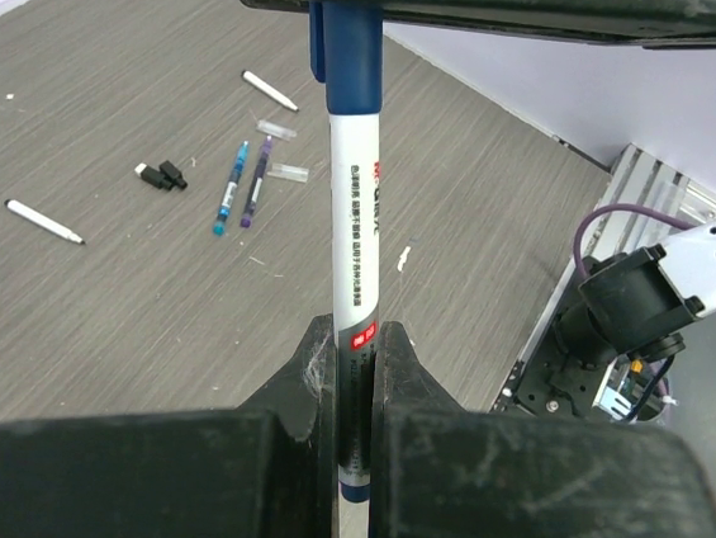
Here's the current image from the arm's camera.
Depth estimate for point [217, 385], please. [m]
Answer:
0.432 m, roughly.
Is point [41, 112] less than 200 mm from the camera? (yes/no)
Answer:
No.
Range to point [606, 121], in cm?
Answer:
Around 66.0 cm.
